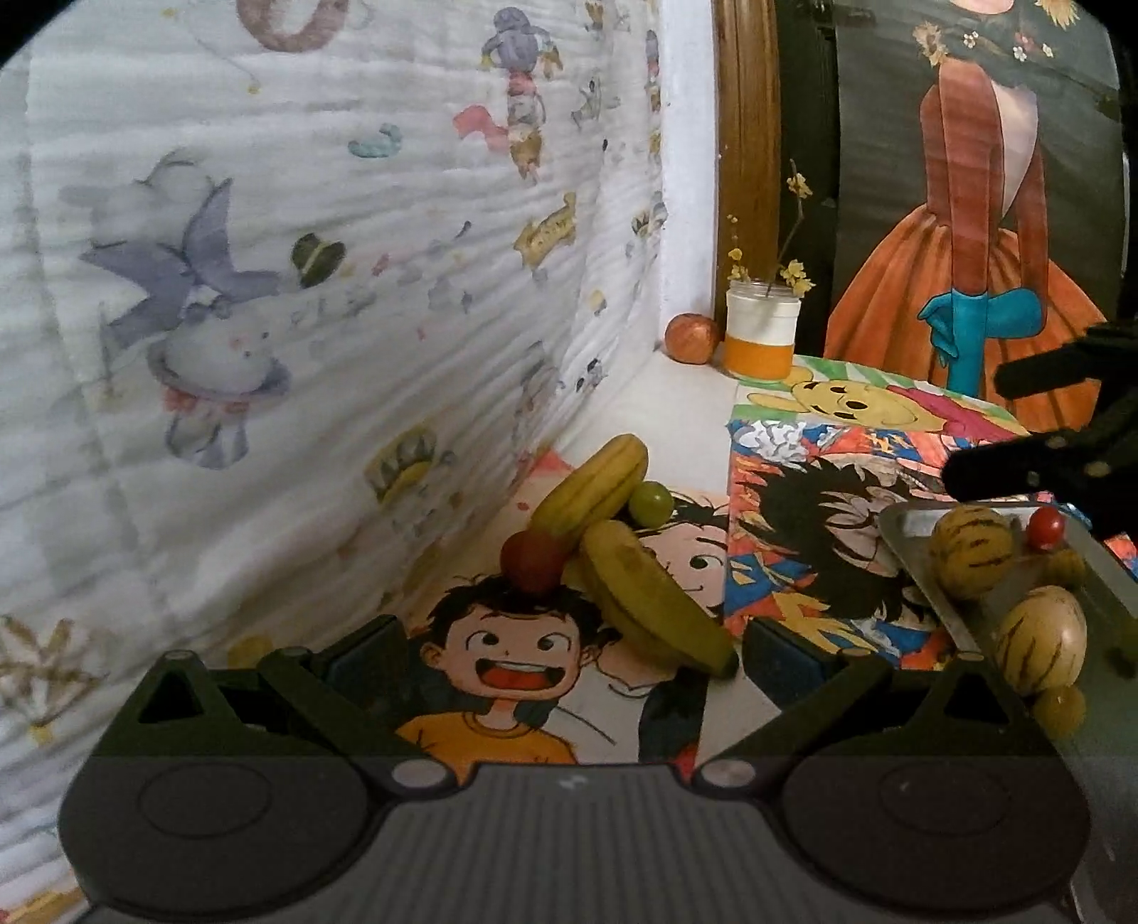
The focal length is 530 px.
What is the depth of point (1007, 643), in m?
0.170
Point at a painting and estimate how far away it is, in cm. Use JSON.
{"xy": [982, 214], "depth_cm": 57.0}
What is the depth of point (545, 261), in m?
0.237
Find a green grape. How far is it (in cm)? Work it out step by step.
Pixel: (651, 502)
Edge pixels: (633, 491), (667, 521)
Span in the image = sqrt((667 - 633)^2 + (521 - 491)^2) = 45 px
Physical span: about 2.6 cm
Depth = focal length * physical span / span in the image = 530 * 2.6 / 45 = 30.6 cm
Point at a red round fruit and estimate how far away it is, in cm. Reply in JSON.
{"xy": [534, 562], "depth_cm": 23.8}
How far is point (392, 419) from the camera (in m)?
0.161
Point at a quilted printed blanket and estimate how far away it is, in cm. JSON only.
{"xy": [321, 285], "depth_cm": 12.1}
